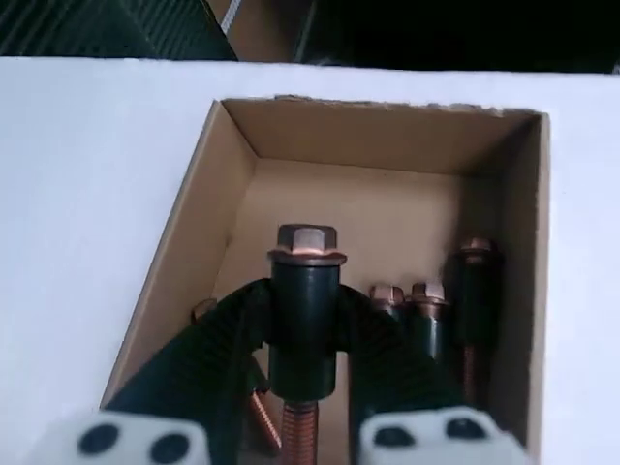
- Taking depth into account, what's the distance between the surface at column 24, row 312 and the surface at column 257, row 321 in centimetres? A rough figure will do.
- ~22 cm
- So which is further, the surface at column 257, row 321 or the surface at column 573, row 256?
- the surface at column 573, row 256
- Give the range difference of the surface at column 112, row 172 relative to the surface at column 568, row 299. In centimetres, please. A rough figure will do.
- ~10 cm
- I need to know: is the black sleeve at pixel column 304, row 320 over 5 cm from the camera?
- yes
